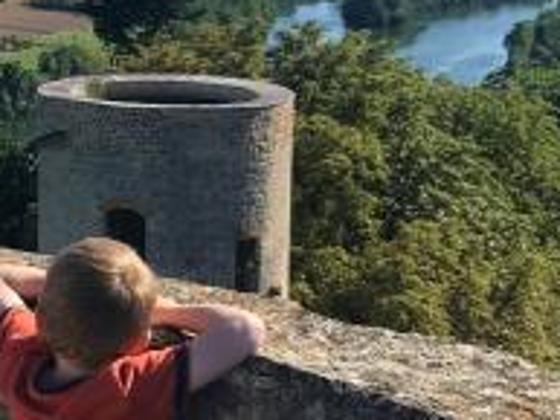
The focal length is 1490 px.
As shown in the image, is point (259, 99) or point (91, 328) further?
point (259, 99)

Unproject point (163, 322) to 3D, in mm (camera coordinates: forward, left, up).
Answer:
(3274, 252, -247)

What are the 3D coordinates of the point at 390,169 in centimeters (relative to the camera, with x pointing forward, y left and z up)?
(2493, -175, 67)

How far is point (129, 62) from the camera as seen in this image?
29.9 metres

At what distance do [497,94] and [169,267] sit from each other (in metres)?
18.2

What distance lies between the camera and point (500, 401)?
10.4 ft

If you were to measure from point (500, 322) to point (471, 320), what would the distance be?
1.26m

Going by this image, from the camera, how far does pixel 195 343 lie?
10.2 feet

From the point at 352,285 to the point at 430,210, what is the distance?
4.65 meters

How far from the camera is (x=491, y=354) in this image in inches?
142

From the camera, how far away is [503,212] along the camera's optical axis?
25.7 metres

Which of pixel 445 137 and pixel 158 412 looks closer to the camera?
pixel 158 412

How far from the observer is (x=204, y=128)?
638 inches

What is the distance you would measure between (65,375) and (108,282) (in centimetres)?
25

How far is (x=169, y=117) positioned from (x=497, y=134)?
1531cm

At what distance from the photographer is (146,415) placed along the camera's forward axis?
308 centimetres

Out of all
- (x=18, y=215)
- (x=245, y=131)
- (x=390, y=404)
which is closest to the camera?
(x=390, y=404)

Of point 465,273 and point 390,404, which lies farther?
point 465,273

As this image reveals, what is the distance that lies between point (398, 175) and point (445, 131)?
4179mm

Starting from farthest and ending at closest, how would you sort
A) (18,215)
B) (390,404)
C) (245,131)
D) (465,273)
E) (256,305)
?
(18,215) → (465,273) → (245,131) → (256,305) → (390,404)

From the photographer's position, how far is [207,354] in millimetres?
3085

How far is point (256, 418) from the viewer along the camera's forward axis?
10.3 feet

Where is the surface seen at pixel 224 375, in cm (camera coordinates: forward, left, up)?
(312, 11, -34)
